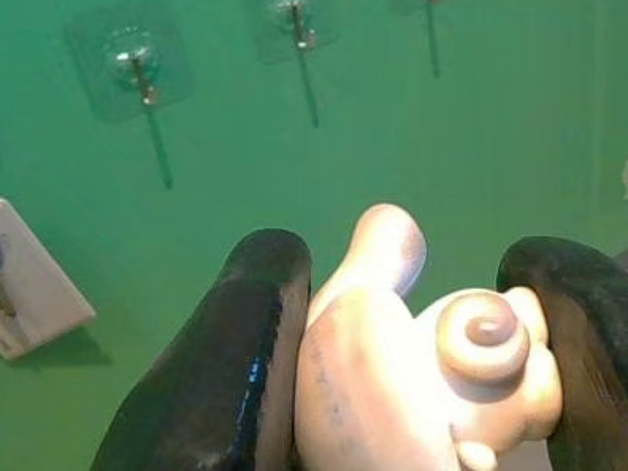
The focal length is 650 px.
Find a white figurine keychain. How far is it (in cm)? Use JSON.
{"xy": [406, 398], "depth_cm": 7.2}
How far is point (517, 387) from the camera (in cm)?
7.7
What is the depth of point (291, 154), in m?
0.376
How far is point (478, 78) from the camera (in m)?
0.436
